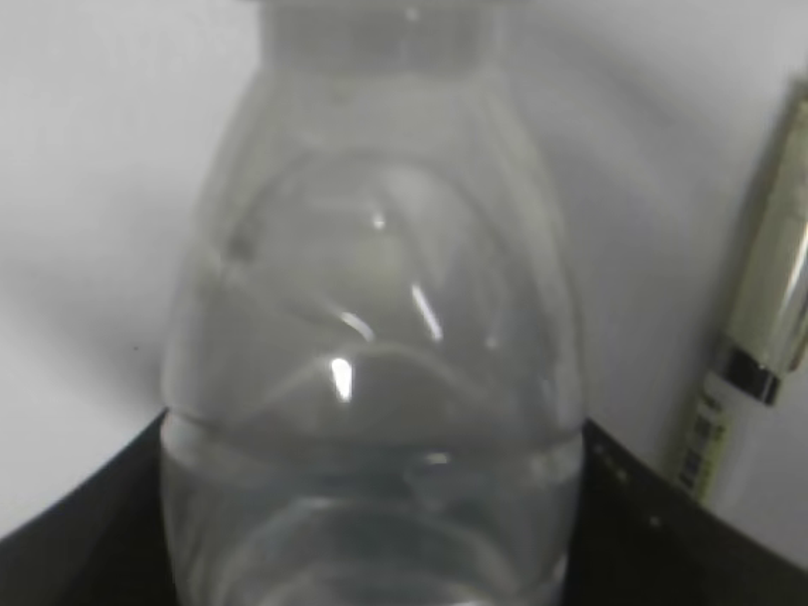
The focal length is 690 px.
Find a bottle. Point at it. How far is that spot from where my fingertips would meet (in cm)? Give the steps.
Where the fingertips would meet: at (372, 467), depth ≈ 12.0 cm
Bottle: at (307, 283), depth ≈ 12.8 cm
Ahead = object depth - fingertip depth = 12.8 - 12.0 = 0.8 cm
Right of the fingertips ≈ -1.2 cm
Down from the fingertips ≈ -3.2 cm
Total distance = sqrt(ahead^2 + right^2 + down^2) = sqrt(0.8^2 + (-1.2)^2 + (-3.2)^2) = 3.5 cm
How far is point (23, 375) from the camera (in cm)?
14.1
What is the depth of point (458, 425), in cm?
13.2
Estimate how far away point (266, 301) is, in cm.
13.0
